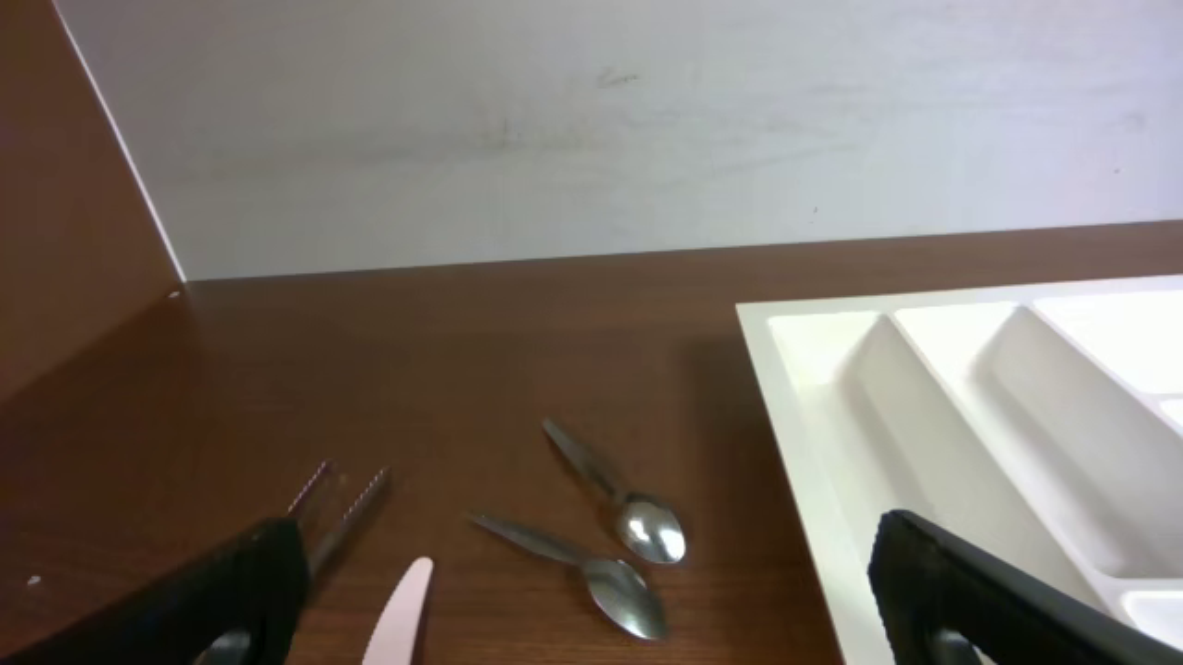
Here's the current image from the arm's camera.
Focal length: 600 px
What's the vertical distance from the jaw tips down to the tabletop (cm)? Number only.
16.8
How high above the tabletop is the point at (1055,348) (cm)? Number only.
3.9
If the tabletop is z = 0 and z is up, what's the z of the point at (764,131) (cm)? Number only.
11.0
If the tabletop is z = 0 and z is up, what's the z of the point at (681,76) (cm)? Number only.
16.4
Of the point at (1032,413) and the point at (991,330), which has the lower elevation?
point at (1032,413)
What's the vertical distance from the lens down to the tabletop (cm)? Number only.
24.5
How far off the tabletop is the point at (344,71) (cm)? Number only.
19.8
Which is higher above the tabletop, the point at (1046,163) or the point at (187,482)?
point at (1046,163)
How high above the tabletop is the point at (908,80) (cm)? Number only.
14.4
